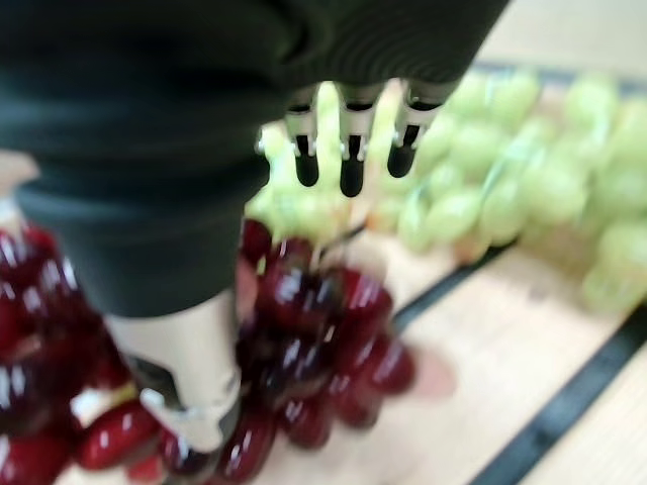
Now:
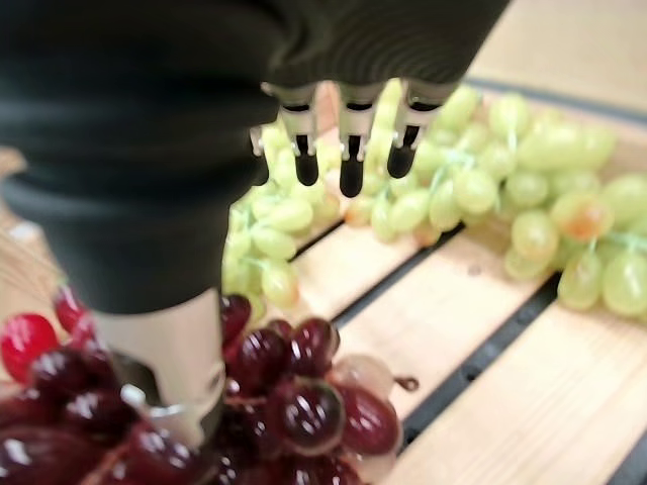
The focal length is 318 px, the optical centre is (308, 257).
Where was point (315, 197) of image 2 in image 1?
[330, 198]
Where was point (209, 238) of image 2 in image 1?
on the gripper
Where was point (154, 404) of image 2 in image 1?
on the gripper
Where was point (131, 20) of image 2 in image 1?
on the gripper
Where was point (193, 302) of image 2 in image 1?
on the gripper
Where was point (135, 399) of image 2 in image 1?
on the gripper
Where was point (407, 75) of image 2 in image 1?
on the gripper
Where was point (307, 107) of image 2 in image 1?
on the gripper
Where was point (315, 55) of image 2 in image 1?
on the gripper
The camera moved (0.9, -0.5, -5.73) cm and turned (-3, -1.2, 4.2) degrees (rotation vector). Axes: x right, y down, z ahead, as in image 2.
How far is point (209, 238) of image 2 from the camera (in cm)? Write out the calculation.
In image 1: it moves with the camera, so can't triangulate
Estimated depth ≈ 6.1 cm
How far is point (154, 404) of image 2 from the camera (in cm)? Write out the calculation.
In image 1: it moves with the camera, so can't triangulate
Estimated depth ≈ 7.5 cm
